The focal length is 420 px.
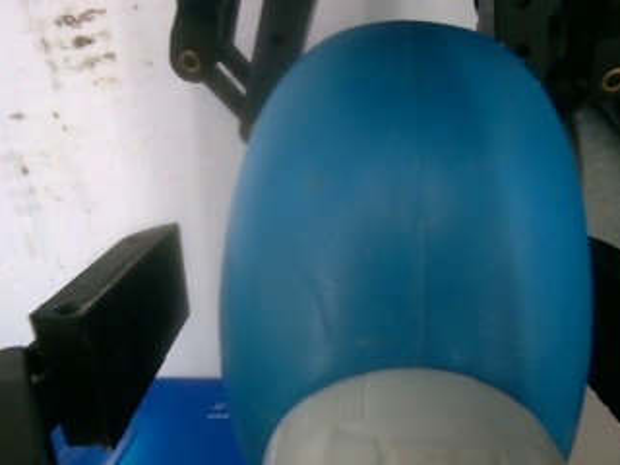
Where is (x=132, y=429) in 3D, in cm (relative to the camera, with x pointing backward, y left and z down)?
(-26.2, 11.0, 12.3)

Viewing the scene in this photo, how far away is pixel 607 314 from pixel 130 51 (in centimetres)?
24.2

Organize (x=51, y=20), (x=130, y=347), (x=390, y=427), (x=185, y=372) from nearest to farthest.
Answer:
1. (x=390, y=427)
2. (x=130, y=347)
3. (x=51, y=20)
4. (x=185, y=372)

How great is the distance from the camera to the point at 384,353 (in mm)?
58

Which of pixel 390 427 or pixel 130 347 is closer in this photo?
pixel 390 427

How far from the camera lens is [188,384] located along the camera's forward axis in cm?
29.5

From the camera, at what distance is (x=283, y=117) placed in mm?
66

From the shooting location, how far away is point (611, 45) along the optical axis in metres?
0.087

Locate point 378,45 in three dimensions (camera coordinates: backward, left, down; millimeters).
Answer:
(-67, -11, -30)

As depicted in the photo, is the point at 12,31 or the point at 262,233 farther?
the point at 12,31

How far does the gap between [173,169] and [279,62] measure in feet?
0.544

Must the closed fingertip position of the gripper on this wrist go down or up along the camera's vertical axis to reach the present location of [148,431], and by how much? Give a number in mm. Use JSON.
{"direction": "down", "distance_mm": 115}

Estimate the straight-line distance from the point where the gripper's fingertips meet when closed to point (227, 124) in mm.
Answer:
153

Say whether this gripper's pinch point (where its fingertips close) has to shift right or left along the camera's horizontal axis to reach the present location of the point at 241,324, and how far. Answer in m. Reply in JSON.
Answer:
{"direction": "left", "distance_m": 0.022}

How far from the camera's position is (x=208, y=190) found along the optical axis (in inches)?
9.93

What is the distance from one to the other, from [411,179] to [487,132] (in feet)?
0.044

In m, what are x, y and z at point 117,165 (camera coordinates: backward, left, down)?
(-0.250, 0.114, -0.040)

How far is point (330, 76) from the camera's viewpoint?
6.6 centimetres

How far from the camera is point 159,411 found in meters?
0.274

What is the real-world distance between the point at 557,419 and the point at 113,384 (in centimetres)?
7.4

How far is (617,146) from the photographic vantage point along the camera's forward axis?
324mm

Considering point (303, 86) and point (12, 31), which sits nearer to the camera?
point (303, 86)

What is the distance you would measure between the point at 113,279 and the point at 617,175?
37.6 cm

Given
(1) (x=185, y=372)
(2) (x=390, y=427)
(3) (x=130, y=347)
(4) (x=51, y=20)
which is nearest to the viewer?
(2) (x=390, y=427)

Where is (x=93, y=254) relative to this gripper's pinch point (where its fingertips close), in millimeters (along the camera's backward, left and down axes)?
(-158, 150, 7)

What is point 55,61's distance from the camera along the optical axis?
232mm
